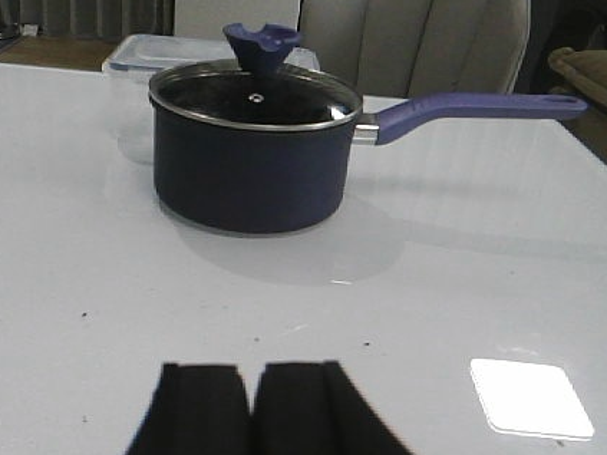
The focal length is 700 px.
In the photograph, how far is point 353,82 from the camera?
1607 millimetres

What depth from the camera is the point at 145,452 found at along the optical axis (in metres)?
0.087

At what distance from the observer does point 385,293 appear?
491mm

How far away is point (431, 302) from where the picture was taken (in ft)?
1.605

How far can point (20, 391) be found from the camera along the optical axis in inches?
14.14

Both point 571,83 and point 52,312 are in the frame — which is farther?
point 571,83

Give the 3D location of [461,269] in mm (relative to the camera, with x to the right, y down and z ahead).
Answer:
(116, 31, 536)

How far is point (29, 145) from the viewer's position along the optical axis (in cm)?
64.8

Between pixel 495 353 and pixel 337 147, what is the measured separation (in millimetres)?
193

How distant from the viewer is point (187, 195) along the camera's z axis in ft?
1.770

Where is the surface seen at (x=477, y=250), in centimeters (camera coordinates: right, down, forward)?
(13.5, 1.8, 56.8)

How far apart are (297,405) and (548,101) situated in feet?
1.775

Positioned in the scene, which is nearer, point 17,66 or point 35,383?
point 35,383

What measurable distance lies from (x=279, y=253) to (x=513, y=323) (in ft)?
0.546

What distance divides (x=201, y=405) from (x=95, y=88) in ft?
2.561

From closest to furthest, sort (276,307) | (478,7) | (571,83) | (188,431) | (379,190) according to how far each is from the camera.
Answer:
(188,431) → (276,307) → (379,190) → (478,7) → (571,83)

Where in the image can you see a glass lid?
(257,106)

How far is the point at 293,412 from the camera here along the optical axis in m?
0.100
